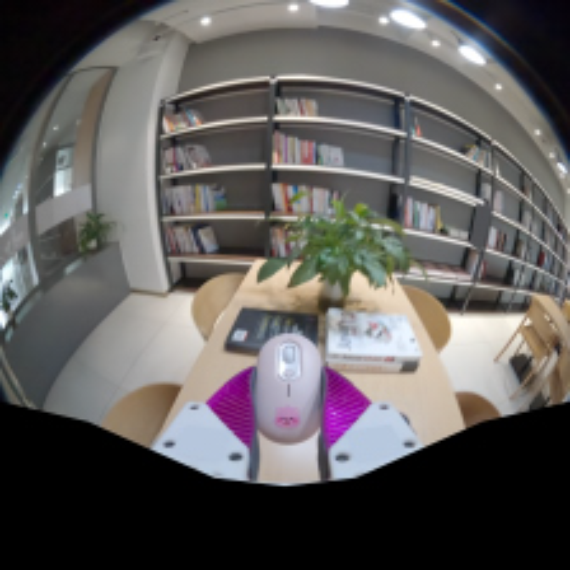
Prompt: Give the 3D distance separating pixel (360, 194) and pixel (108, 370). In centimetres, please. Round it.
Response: A straight line from pixel (360, 194) to pixel (108, 370) would be 271 centimetres long.

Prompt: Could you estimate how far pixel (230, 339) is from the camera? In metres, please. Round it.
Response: The estimated depth of pixel (230, 339) from the camera is 0.58 metres.

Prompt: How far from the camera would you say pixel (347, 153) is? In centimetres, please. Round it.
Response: Pixel (347, 153) has a depth from the camera of 169 centimetres.

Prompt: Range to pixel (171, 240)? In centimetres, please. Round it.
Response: The z-distance from the camera to pixel (171, 240) is 215 centimetres.

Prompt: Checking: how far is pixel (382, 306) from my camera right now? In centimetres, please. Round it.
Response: The distance from the camera to pixel (382, 306) is 80 centimetres.

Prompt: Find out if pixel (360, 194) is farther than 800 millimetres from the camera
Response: Yep

